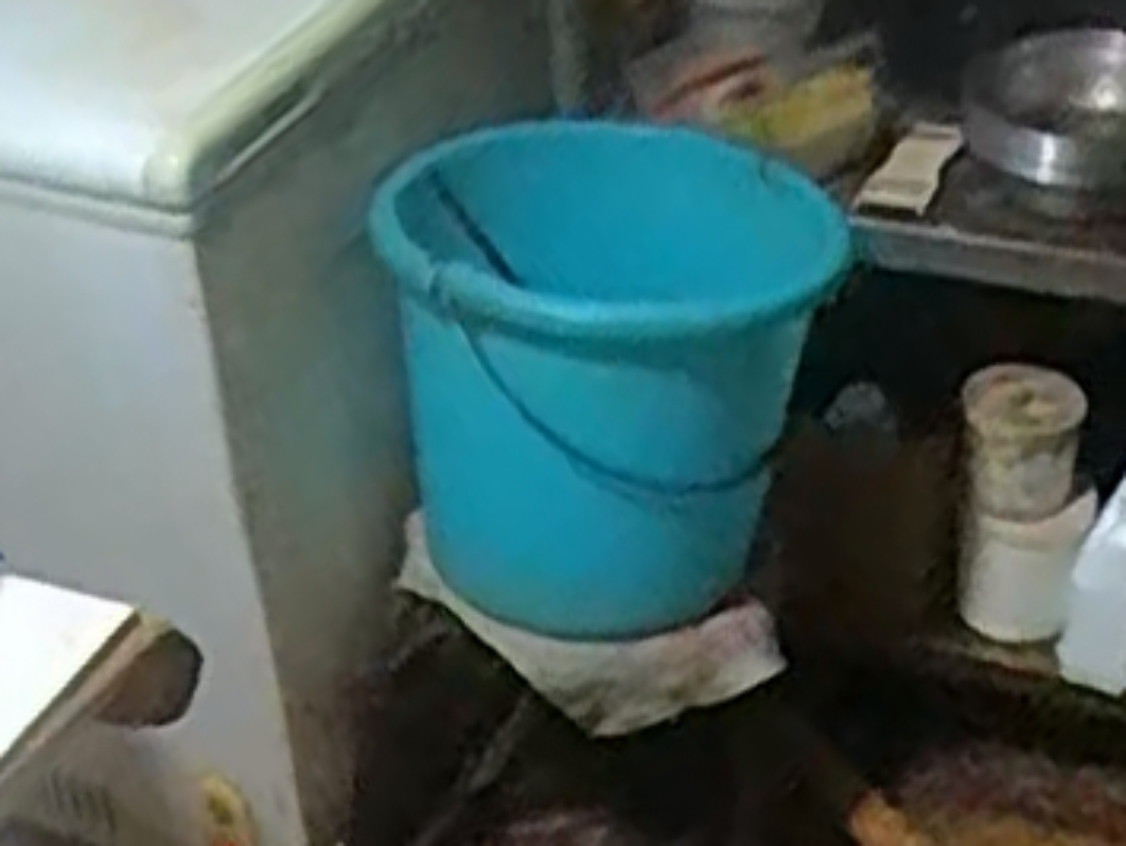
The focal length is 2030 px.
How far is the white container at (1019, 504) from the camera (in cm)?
173.2
